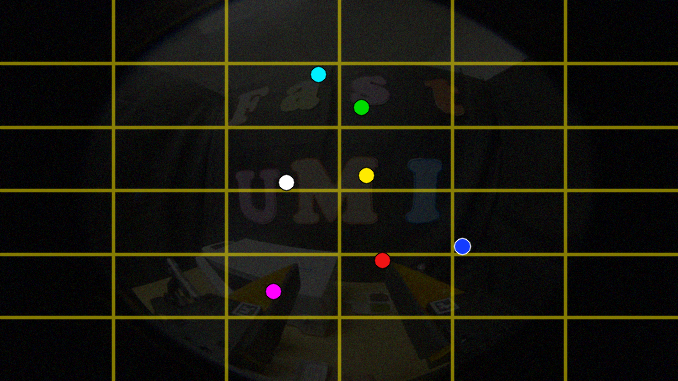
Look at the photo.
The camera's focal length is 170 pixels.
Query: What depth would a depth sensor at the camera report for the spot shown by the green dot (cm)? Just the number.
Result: 66.9
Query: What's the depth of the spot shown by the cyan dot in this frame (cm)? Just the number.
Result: 70.4
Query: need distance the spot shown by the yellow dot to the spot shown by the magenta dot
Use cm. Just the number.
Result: 61.9
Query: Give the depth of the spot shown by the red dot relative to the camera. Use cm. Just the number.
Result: 67.6
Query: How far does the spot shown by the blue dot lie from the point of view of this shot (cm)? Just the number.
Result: 61.3
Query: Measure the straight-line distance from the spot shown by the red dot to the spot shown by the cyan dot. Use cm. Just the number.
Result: 112.2
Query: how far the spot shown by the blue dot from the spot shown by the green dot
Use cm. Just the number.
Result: 88.5
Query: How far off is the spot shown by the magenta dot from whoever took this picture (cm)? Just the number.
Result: 9.3
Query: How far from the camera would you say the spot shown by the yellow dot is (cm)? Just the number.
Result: 67.1
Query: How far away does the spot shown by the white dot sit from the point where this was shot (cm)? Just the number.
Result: 73.3
